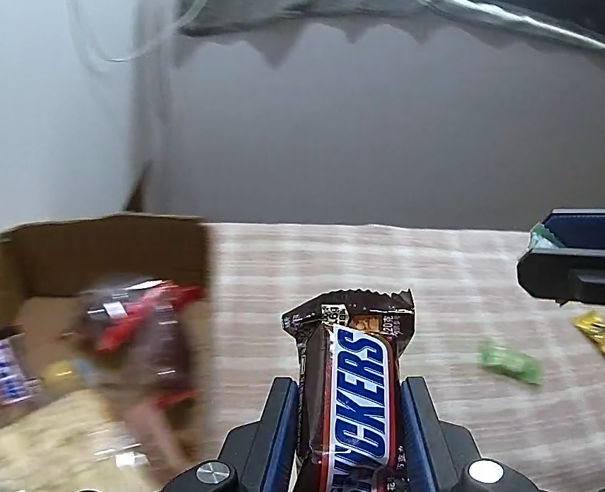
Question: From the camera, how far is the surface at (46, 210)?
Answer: 38.4 centimetres or so.

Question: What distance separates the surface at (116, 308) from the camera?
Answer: The depth is 22.6 centimetres.

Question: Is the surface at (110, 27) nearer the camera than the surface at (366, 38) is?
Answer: Yes.

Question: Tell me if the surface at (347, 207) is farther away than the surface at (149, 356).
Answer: Yes.

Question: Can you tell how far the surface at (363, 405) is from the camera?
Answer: Estimated at 10.5 centimetres.

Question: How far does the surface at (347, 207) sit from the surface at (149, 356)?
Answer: approx 68.0 centimetres

